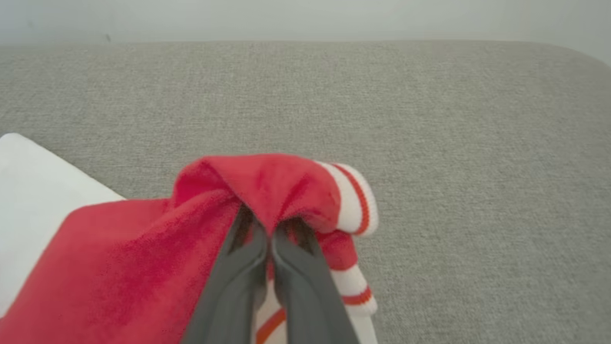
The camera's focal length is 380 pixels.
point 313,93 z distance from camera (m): 0.278
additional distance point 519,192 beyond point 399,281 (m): 0.045
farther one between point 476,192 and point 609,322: point 476,192
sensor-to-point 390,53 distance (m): 0.331
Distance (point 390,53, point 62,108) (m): 0.260
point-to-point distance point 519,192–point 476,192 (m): 0.028
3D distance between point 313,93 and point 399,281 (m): 0.151
